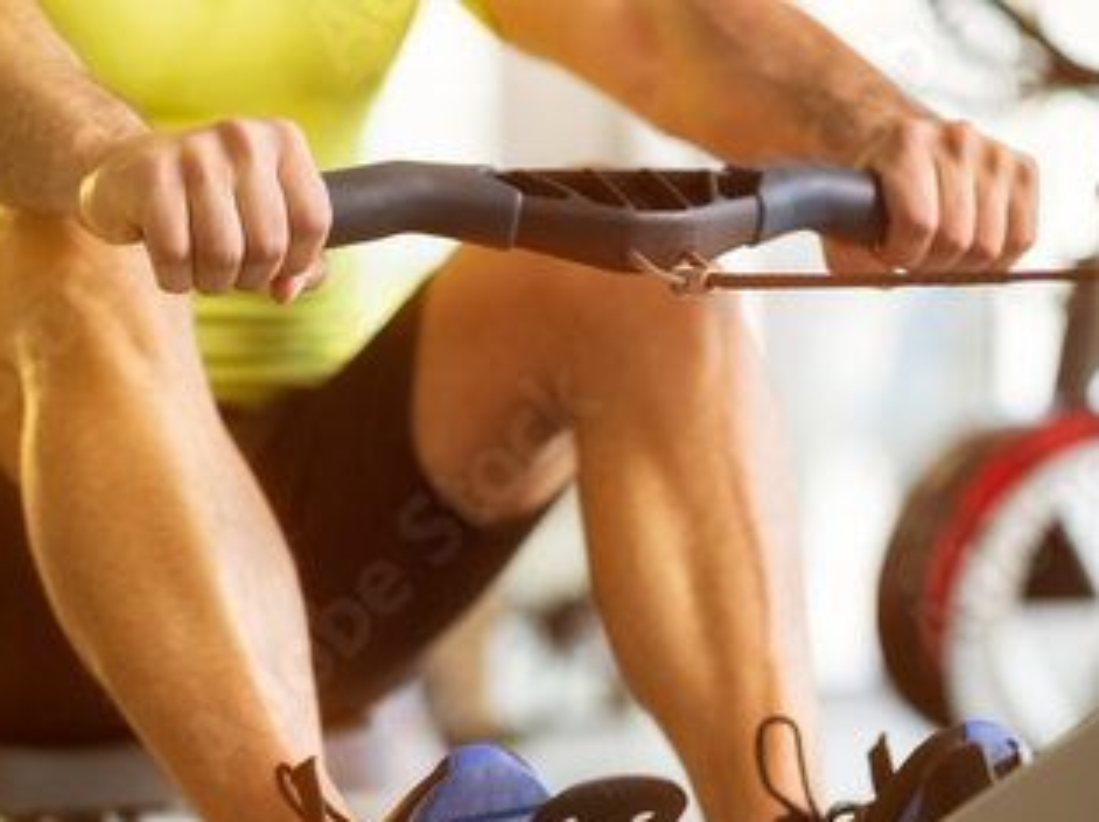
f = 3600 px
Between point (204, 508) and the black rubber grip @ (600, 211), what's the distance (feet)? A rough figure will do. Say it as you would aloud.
One foot
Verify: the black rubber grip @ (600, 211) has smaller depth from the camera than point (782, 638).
Yes
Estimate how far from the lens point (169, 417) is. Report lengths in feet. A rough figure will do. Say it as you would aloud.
Seven feet
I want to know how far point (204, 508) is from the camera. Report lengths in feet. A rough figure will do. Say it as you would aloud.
Seven feet
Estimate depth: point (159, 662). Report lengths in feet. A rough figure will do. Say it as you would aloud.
Seven feet
